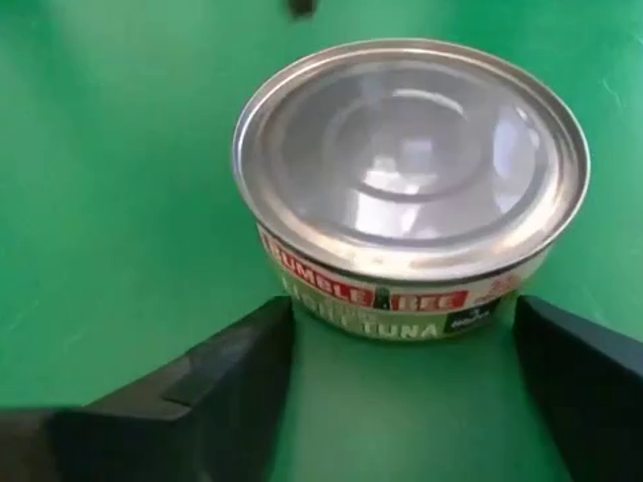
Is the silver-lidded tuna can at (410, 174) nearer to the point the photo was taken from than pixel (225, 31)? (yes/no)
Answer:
yes
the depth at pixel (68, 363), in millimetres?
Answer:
105 mm
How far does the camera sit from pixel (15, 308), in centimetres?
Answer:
11.5 cm
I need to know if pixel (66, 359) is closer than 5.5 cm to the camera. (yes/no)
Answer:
no
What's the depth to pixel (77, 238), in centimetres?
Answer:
12.7 cm
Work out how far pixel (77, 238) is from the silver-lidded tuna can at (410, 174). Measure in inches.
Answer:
3.7 in
